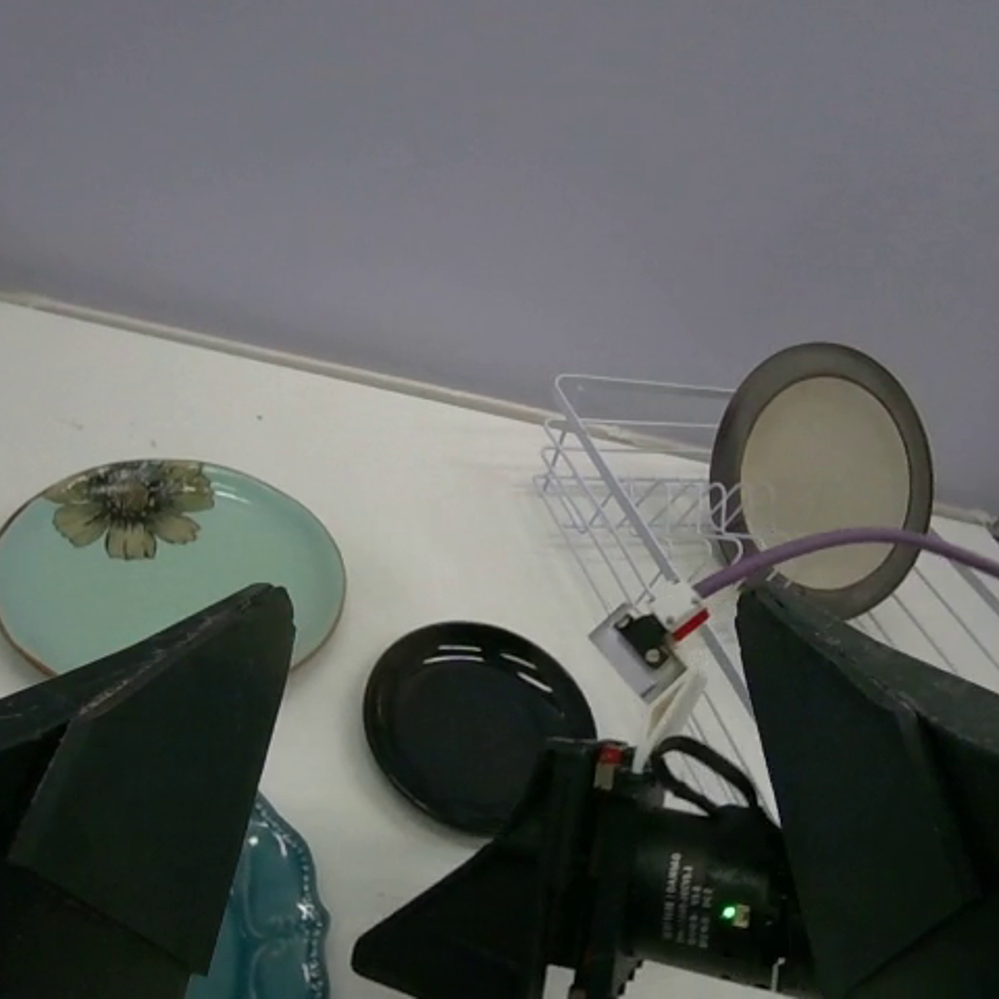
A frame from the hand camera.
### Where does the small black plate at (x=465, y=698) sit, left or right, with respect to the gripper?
left

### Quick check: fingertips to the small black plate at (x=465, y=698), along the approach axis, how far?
153 mm

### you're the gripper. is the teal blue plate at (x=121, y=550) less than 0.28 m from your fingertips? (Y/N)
N

